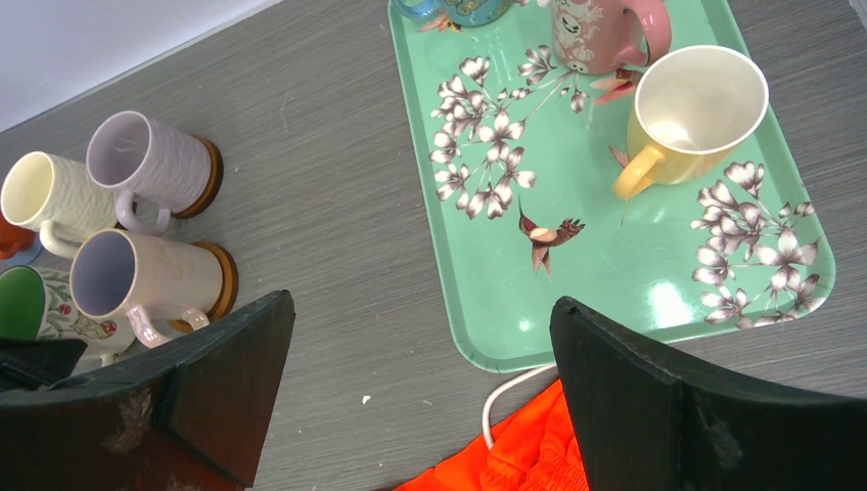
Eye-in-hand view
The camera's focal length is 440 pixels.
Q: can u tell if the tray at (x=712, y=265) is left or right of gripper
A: right
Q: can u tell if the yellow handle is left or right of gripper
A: right
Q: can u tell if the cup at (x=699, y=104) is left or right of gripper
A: right
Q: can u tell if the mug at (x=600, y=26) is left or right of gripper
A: right
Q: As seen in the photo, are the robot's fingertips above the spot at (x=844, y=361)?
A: yes
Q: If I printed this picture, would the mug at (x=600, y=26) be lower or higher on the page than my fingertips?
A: higher
